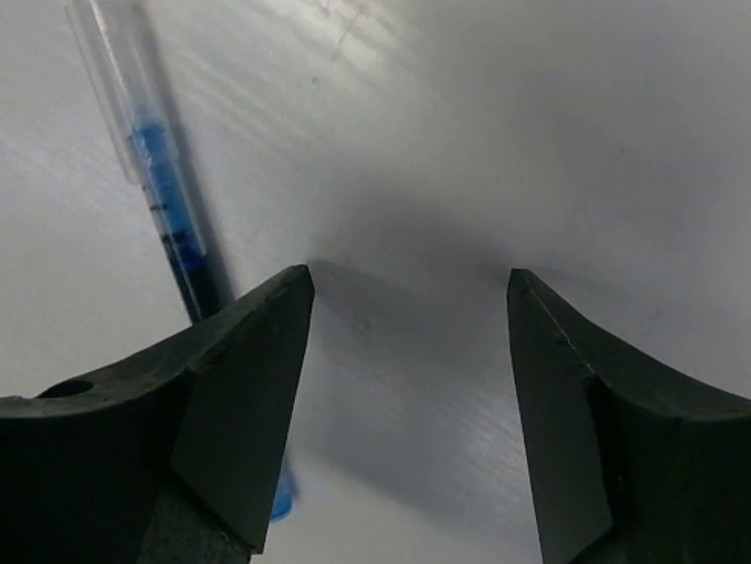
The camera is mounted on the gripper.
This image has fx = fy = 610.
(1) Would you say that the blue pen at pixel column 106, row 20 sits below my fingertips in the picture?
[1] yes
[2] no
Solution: [2]
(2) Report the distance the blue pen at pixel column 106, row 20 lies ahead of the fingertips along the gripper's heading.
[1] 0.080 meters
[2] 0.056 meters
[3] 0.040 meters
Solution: [3]
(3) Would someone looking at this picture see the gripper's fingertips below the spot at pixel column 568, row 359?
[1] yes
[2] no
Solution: [2]
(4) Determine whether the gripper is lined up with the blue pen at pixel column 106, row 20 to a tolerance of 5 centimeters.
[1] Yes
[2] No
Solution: [2]
